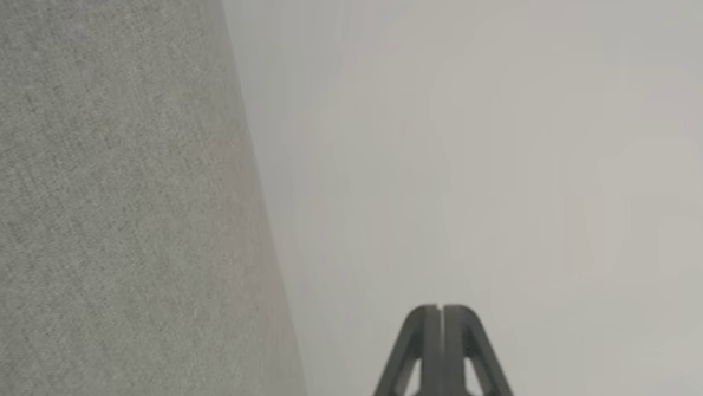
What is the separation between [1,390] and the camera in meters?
0.184

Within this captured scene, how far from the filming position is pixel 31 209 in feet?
0.654

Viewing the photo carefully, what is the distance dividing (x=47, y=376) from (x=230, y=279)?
0.157m

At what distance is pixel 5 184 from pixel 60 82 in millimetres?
44

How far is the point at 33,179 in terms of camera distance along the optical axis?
20.1 centimetres

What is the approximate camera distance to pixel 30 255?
198mm

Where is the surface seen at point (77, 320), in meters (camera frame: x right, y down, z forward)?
(-0.095, 0.043, 0.218)

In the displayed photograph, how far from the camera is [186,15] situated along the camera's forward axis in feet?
1.044

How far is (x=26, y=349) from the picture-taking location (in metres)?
0.195

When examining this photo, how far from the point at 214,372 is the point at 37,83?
17.8cm

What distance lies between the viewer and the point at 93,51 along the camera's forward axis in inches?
9.26

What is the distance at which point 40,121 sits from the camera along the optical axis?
206 millimetres

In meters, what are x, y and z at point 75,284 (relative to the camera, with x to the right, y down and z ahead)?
(-0.095, 0.030, 0.217)

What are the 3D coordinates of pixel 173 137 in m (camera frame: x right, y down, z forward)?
(-0.082, -0.028, 0.291)

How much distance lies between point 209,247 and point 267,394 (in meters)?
0.153

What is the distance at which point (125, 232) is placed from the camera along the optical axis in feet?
0.817
